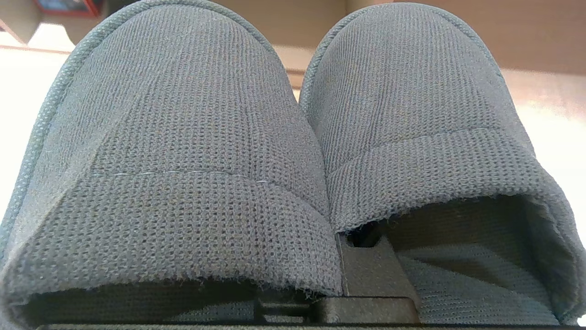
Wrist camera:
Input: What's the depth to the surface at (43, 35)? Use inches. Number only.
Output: 27.9
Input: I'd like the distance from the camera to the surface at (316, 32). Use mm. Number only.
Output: 749
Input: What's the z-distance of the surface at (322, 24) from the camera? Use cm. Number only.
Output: 75.7
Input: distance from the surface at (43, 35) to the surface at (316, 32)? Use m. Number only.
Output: 0.664
